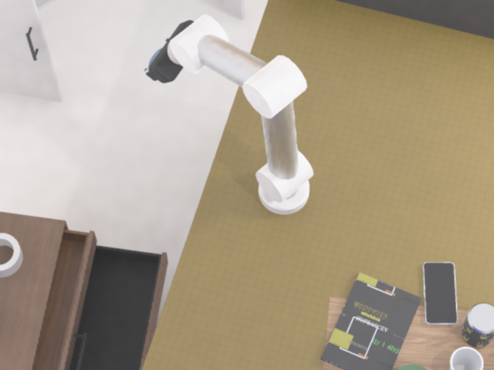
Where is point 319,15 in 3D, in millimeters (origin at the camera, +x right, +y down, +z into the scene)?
(187, -440, 3444)

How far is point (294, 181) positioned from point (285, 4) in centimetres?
58.5

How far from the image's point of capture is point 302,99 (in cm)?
334.0

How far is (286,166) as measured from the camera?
3.04 meters

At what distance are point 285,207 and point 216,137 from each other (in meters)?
1.07

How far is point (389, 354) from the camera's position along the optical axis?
3046 mm

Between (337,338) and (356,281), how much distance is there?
14.7 cm

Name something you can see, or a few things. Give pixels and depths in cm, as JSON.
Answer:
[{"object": "phone", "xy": [440, 294], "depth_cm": 311.0}]

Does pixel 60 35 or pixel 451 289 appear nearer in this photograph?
pixel 451 289

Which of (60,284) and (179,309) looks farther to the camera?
(60,284)

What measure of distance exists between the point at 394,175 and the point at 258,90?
0.62m

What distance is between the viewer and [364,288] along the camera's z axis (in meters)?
3.11

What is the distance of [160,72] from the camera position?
3117mm

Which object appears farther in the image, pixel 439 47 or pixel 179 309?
pixel 439 47

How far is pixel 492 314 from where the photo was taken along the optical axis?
2.98 meters

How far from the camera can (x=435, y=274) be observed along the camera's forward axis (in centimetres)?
313.1

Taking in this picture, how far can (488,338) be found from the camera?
3000 millimetres

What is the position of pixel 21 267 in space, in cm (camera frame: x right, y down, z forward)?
(-60.5, 22.0, 355.6)
